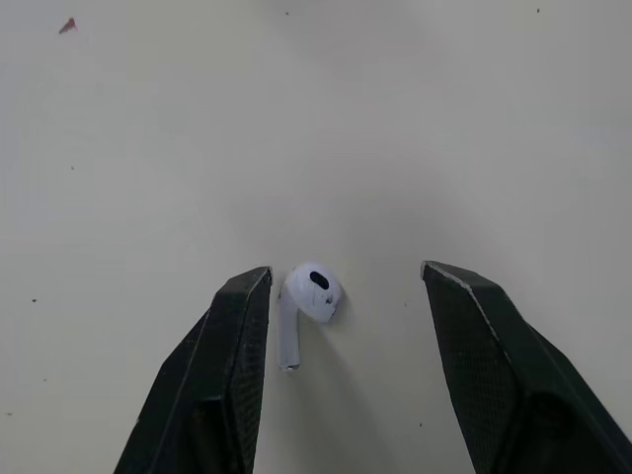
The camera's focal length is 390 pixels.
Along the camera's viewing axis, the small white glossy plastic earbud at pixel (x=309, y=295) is 10.9 centimeters out.
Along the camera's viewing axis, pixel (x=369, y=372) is 10.9 centimeters out.
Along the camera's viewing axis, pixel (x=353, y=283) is 11.4 centimeters out.
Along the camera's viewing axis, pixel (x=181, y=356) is 6.6 centimeters out.
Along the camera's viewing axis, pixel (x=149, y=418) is 5.9 centimeters out.
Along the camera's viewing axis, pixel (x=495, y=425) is 6.5 centimeters out.
